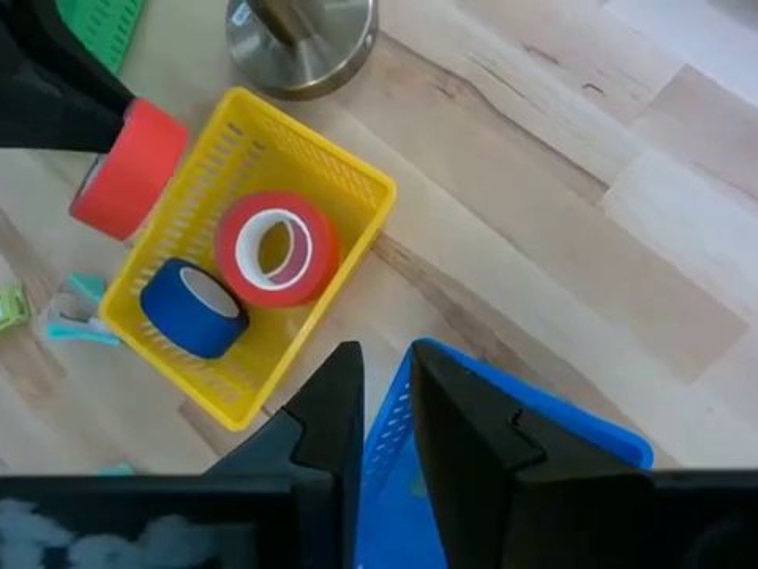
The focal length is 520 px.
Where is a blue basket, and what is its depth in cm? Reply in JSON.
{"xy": [398, 531], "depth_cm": 29.6}
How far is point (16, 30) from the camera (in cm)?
21.7
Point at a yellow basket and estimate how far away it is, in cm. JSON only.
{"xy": [261, 152], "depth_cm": 31.9}
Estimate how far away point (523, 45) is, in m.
0.295
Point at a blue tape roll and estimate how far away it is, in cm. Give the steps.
Pixel: (195, 310)
Edge pixels: (153, 278), (233, 342)
Size in pixels = sqrt((233 - 153)**2 + (342 - 278)**2) = 102 px
Actual size ~ 5.7 cm
Depth = focal length * actual size / size in pixels = 520 * 5.7 / 102 = 29.1 cm
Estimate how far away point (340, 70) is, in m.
0.310
